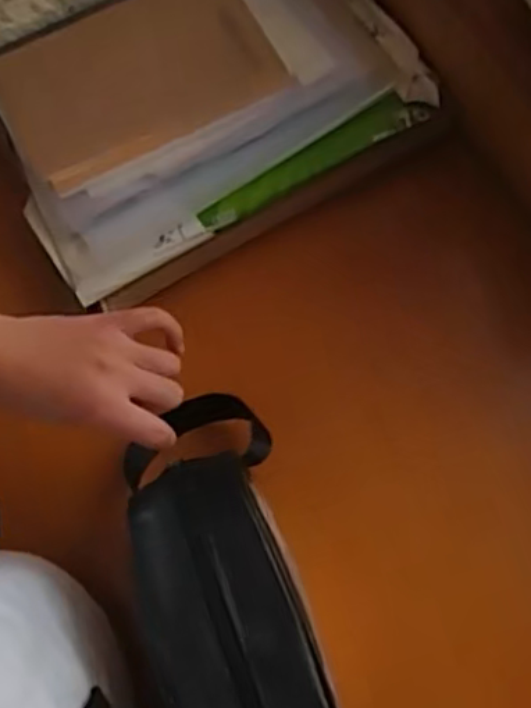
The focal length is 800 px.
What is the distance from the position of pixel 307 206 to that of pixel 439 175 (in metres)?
0.113

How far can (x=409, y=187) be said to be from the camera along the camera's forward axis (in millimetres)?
664

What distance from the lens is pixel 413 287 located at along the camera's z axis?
67.6 cm

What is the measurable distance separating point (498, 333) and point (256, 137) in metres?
0.257

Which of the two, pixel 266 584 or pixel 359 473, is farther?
pixel 359 473

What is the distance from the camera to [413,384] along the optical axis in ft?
2.215

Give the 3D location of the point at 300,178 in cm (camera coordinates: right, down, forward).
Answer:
(3.0, -13.8, 63.7)

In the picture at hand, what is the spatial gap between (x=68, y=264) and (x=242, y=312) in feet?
0.453

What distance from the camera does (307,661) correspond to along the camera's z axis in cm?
45.2

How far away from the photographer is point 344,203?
0.668 meters

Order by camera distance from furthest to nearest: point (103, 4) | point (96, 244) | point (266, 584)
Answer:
point (103, 4) > point (96, 244) > point (266, 584)

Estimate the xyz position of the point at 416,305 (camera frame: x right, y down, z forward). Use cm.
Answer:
(13.0, -4.1, 67.7)

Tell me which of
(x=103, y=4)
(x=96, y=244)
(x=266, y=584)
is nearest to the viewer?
(x=266, y=584)

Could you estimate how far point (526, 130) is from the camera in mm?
622

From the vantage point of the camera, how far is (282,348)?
0.672 m

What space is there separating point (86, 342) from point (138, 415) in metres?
0.053

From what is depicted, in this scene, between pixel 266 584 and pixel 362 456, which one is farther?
pixel 362 456

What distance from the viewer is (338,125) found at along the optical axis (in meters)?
0.636

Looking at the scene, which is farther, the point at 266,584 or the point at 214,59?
the point at 214,59

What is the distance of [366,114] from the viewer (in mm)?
637

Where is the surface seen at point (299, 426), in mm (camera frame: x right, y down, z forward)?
(30, 61, 668)

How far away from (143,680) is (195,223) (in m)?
0.331
